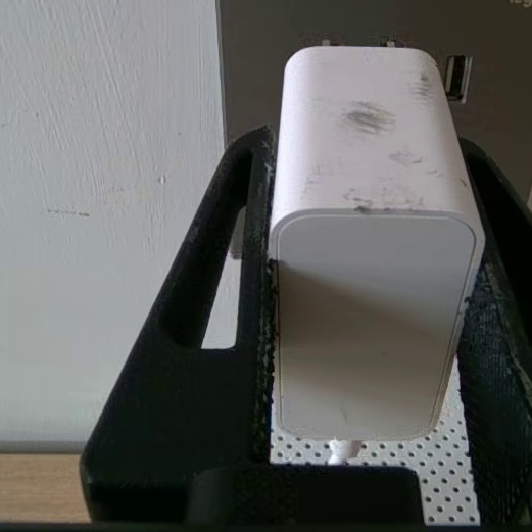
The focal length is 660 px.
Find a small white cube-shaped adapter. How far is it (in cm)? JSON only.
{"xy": [377, 231], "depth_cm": 9.1}
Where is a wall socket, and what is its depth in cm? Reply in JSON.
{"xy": [482, 14], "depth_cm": 15.7}
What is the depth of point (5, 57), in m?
0.17
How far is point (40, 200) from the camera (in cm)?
19.5
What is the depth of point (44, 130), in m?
0.18
